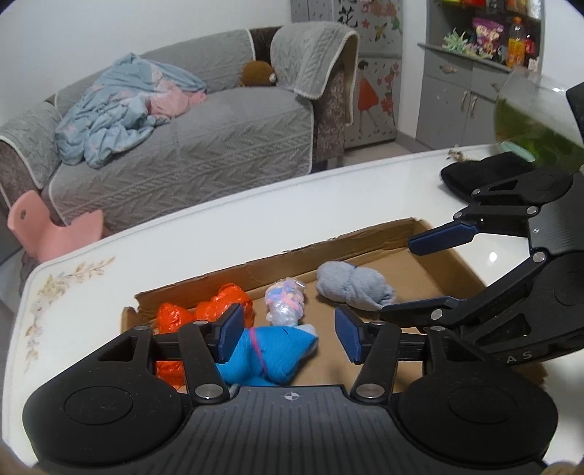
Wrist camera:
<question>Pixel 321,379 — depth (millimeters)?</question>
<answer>It's 211 millimeters away.</answer>
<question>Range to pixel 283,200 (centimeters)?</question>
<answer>40.5 centimeters or so.</answer>
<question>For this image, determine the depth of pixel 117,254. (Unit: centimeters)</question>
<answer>34.4 centimeters.</answer>
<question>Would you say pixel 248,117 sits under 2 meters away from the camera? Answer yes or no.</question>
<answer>Yes</answer>
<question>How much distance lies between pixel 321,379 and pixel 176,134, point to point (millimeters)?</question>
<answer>It's about 1004 millimeters.</answer>
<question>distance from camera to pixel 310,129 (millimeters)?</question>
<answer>Roughly 1087 millimeters.</answer>
